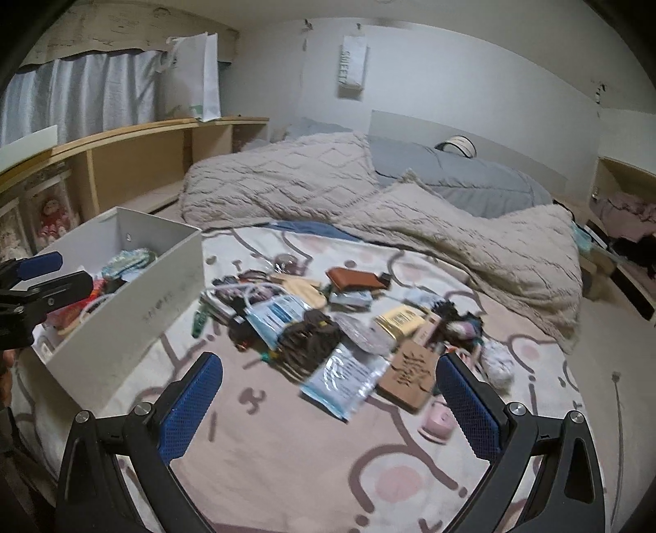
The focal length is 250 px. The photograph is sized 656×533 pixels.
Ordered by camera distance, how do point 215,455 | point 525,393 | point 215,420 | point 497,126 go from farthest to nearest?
1. point 497,126
2. point 525,393
3. point 215,420
4. point 215,455

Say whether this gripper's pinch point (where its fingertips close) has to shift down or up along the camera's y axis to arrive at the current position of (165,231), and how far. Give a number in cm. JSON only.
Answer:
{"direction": "up", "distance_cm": 12.5}

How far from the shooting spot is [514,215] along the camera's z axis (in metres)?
0.633

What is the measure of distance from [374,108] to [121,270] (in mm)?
1243

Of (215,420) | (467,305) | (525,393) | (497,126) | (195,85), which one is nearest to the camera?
(215,420)

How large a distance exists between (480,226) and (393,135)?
0.754m

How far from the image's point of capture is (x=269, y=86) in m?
1.066

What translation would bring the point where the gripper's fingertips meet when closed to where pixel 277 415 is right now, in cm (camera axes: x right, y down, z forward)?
(-5.9, 11.1, 11.8)

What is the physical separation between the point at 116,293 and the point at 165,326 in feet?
0.403

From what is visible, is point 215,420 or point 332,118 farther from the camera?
point 332,118

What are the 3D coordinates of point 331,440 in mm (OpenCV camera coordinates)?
(1, 165, 228)

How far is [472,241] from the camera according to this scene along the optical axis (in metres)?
0.529

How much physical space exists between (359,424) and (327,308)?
20.1cm

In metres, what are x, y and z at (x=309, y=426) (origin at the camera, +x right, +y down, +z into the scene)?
(-0.022, 0.155, 0.240)

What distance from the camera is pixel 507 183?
29.92 inches

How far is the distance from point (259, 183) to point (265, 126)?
2.641 feet

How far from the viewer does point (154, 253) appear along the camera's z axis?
391mm

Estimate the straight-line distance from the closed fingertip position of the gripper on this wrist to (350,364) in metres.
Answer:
0.182

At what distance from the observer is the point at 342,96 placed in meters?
1.032

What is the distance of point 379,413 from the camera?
26.1 cm

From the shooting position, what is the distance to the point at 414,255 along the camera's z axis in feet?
1.745

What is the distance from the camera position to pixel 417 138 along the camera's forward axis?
1045mm

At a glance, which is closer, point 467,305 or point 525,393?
point 525,393

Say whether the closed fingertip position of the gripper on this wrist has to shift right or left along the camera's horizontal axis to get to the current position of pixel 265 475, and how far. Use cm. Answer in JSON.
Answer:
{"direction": "left", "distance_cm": 6.3}

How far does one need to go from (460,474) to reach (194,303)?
1.471 feet

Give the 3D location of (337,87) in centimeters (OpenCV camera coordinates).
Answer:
(3.7, -98.8, 100.7)

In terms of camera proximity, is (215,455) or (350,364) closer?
(215,455)
